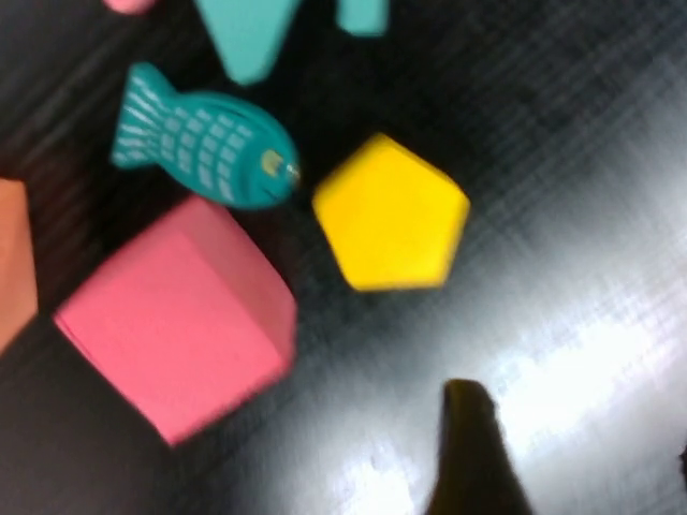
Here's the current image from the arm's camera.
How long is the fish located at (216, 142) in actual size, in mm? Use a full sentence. The true length of the fish located at (216, 142), not its pixel size, is 42 millimetres.
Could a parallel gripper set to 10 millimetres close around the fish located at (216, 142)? Nope.
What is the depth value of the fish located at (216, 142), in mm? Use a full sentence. The range from the camera to the fish located at (216, 142) is 147 millimetres.
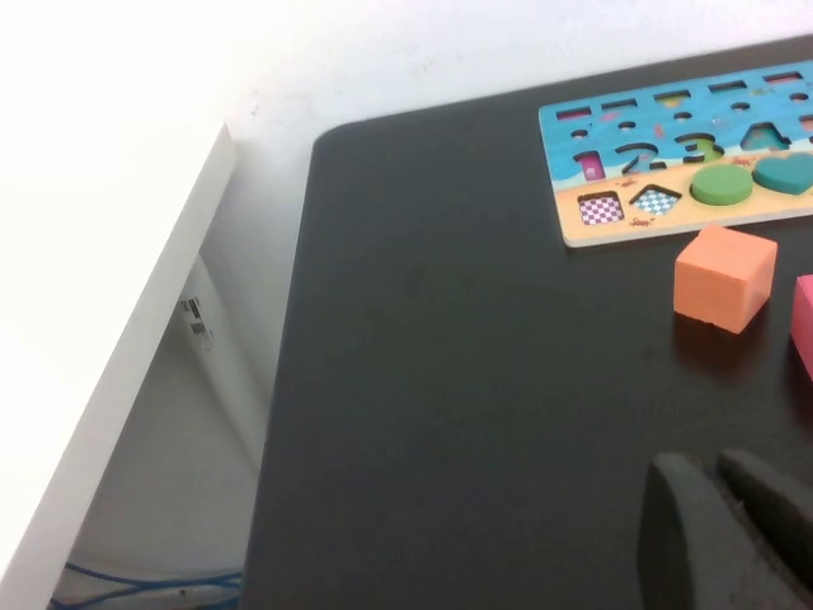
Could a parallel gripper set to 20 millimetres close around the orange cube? Nope.
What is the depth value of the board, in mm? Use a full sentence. The range from the camera to the board is 523 millimetres.
